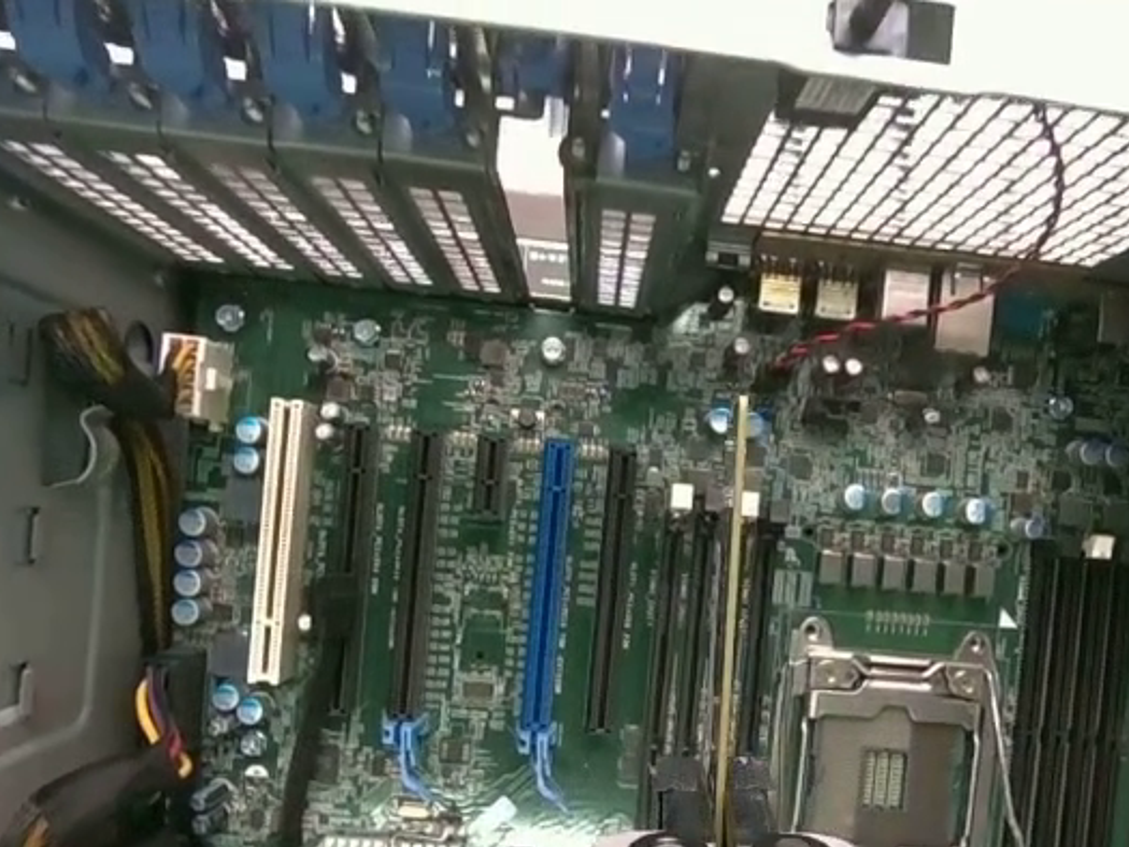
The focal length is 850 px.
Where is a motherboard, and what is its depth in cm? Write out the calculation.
Location: (456, 557)
Endpoints: (178, 628), (1019, 639)
Size in the image = √((1019 − 178)² + (639 − 628)²) = 841 px
Physical size ≈ 27.3 cm
Distance from the camera = focal length × physical size / size in the image = 850 × 27.3 / 841 = 27.6 cm
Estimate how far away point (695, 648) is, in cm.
27.4
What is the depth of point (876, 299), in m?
0.26
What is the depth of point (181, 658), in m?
0.25
